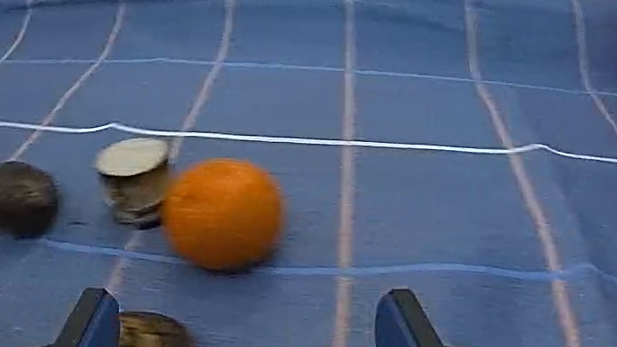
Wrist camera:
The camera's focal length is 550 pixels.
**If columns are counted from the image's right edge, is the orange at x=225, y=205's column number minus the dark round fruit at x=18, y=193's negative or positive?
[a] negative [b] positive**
a

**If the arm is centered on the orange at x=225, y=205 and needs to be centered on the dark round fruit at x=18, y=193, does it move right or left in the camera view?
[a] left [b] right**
a

